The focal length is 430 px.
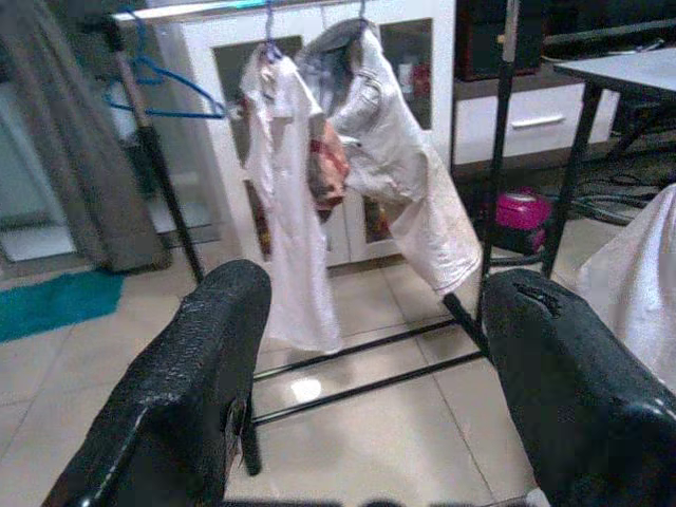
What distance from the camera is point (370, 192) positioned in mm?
778

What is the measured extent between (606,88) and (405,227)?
1.534 feet

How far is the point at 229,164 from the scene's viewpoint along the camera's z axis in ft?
3.874

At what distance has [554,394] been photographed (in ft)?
0.232

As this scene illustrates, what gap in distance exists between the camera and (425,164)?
0.698 metres

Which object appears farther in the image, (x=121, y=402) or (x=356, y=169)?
(x=356, y=169)

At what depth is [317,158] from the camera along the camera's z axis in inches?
28.12

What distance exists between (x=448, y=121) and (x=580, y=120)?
1.294 feet

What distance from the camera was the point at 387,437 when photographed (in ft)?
3.112

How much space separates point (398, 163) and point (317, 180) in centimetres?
14.1

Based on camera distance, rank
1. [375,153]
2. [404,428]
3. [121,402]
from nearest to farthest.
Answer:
[121,402] → [375,153] → [404,428]

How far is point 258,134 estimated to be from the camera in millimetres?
779

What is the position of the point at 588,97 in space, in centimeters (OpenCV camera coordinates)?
(51.6, -33.1, 88.2)

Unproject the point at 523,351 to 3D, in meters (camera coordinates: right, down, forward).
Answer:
(0.035, 0.018, 0.081)

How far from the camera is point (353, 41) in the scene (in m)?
0.770

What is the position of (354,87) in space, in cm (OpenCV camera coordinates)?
(2.3, -28.8, 72.6)

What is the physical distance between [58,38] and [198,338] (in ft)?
4.765

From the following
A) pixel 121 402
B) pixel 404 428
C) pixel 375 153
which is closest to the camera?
pixel 121 402

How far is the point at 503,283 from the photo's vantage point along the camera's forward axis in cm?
9.3

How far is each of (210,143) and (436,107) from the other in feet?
2.104

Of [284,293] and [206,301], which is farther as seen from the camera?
[284,293]

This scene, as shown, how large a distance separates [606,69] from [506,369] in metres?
0.981

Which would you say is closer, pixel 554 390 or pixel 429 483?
pixel 554 390
